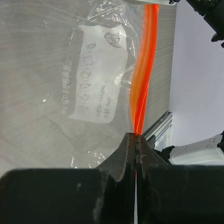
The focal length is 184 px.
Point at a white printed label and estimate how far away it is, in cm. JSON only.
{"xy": [99, 74], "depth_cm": 41.7}
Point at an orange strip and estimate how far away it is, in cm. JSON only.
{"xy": [145, 70], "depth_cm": 14.8}
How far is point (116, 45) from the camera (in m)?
0.446
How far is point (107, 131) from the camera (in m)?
0.493
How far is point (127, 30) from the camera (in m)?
0.467
